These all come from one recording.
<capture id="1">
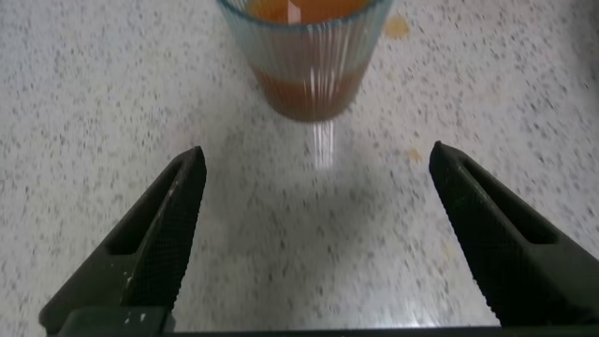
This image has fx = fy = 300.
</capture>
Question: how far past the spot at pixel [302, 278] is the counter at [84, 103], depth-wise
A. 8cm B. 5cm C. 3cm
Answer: B

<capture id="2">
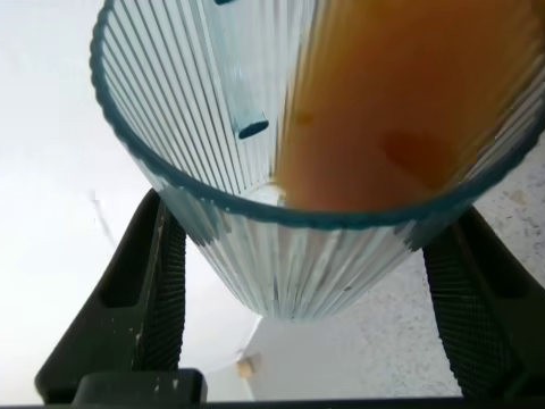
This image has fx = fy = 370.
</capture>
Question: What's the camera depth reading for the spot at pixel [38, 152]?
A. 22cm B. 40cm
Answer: A

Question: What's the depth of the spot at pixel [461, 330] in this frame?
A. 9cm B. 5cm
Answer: A

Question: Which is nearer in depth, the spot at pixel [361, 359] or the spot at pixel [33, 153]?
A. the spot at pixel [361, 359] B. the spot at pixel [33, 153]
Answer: B

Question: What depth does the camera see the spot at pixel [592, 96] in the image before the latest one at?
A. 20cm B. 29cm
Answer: A

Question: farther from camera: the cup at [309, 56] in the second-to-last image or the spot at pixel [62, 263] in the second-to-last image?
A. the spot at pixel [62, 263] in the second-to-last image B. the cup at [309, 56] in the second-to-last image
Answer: A

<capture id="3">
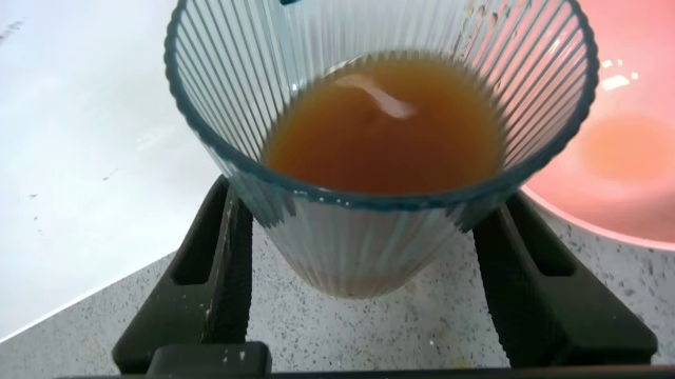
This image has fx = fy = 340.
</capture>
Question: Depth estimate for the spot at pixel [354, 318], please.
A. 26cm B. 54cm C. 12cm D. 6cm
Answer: A

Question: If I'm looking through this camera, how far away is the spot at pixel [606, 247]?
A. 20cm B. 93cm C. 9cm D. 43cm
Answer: A

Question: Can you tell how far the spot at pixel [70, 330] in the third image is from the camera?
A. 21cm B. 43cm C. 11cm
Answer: B

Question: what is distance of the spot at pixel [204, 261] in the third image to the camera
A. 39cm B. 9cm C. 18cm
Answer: B

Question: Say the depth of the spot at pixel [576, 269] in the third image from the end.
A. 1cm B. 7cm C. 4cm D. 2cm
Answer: B

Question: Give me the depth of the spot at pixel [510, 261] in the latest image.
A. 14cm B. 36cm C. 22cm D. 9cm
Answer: D

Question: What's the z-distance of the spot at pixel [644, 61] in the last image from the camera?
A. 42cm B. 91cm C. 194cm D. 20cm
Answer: D

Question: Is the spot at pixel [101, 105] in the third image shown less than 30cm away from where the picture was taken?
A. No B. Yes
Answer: B

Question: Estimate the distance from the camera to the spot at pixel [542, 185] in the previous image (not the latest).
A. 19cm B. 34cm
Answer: A

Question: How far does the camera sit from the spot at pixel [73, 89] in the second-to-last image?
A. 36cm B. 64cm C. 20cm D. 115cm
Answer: C

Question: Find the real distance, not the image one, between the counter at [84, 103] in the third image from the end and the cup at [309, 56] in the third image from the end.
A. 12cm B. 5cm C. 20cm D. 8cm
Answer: C

